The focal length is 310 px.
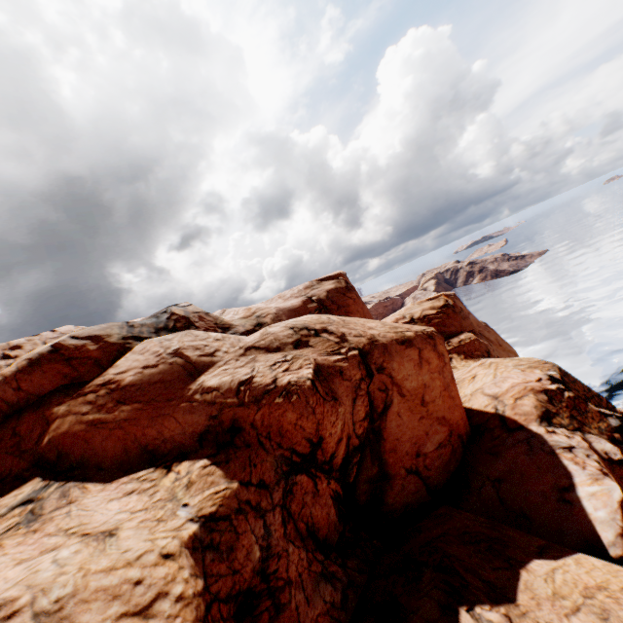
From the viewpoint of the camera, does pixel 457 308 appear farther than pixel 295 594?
Yes

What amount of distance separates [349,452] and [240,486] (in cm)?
526

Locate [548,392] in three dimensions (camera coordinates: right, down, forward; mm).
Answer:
(15076, 5170, 19812)

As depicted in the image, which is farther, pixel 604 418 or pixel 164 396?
pixel 604 418

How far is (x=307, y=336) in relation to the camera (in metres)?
18.6

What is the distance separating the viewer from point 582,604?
9.81m

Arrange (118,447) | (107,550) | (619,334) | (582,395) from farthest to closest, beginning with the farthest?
(619,334)
(582,395)
(118,447)
(107,550)

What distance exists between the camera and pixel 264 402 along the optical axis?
1399 cm

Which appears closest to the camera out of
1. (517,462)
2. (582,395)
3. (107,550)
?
(107,550)

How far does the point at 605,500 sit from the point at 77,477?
2216cm

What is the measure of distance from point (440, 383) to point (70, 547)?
748 inches

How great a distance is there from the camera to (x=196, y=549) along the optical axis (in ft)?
30.3

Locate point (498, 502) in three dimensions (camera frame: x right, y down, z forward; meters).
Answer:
(9.98, 10.19, 16.59)

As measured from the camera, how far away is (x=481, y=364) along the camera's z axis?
26.2 metres

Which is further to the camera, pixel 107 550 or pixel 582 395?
pixel 582 395

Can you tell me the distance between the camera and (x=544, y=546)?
491 inches

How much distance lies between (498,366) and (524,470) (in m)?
9.12

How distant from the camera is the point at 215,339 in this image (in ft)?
61.9

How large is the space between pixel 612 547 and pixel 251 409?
618 inches

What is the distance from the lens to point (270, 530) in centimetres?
1126

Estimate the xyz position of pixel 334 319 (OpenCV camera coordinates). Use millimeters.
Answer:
(1632, 590, 22219)

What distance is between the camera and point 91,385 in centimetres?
1540

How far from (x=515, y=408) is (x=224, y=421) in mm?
18145
